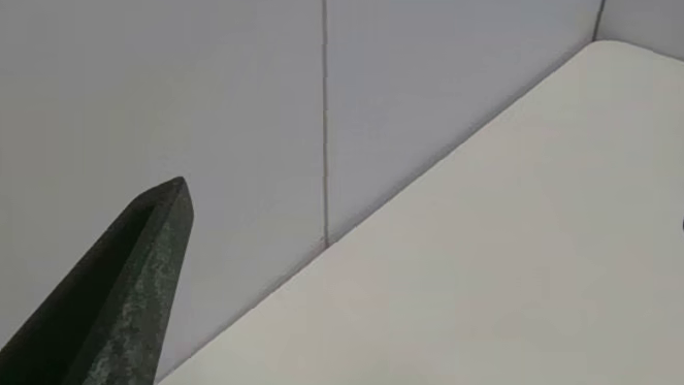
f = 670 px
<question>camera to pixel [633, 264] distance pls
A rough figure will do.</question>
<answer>0.38 meters</answer>
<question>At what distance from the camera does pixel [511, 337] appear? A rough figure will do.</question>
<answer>0.33 meters</answer>
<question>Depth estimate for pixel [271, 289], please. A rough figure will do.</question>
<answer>0.36 meters</answer>
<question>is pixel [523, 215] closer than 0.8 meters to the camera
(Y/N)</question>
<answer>Y</answer>
